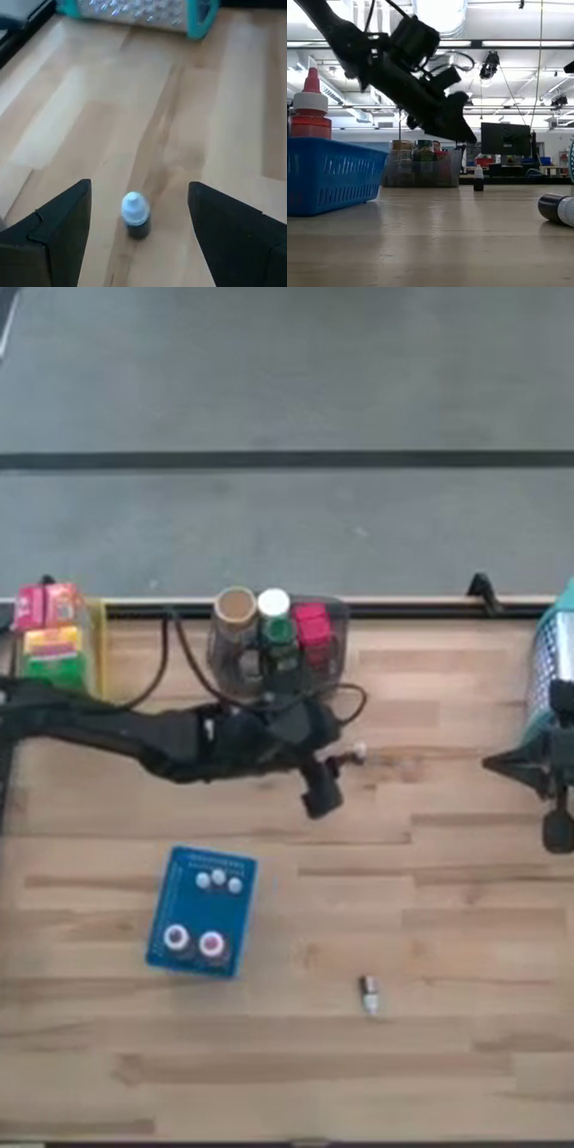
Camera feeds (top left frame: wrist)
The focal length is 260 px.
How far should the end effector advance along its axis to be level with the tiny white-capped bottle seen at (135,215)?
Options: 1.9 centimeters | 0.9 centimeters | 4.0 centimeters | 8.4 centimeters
4.0 centimeters
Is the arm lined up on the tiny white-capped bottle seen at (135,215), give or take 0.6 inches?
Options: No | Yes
No
